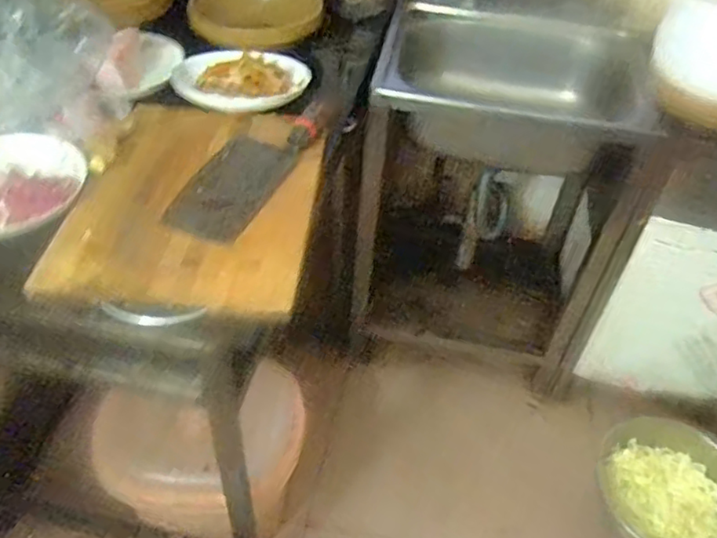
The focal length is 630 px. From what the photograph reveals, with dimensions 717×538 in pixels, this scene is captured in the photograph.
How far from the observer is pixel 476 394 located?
157.3 centimetres

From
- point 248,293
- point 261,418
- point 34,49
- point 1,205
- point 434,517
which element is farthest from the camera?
point 434,517

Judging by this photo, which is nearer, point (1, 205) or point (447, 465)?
point (1, 205)

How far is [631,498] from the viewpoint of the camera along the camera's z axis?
1.361 metres

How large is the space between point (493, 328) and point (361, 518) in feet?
1.996

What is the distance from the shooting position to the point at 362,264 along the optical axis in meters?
1.587

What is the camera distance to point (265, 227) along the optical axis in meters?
0.745

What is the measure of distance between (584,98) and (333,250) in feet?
2.178

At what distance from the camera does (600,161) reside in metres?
1.158

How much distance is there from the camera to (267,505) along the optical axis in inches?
48.25

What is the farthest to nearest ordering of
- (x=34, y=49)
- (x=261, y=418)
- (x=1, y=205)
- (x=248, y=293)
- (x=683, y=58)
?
1. (x=261, y=418)
2. (x=683, y=58)
3. (x=34, y=49)
4. (x=1, y=205)
5. (x=248, y=293)

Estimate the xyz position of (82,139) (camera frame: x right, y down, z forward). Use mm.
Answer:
(-363, -170, 830)

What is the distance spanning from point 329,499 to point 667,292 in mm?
817

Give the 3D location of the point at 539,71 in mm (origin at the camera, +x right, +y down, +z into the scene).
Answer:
(398, -434, 1388)

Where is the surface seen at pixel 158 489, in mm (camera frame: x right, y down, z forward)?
(-331, 366, 1047)

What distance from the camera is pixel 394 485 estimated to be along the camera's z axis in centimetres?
137.1

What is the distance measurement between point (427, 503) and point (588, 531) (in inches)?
15.36

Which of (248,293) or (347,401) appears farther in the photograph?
(347,401)

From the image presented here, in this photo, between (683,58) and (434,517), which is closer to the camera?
(683,58)

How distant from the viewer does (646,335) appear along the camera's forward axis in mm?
1410

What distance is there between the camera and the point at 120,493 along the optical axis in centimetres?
105.5

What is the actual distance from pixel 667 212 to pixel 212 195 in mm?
851

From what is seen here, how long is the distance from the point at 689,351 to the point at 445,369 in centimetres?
55.2
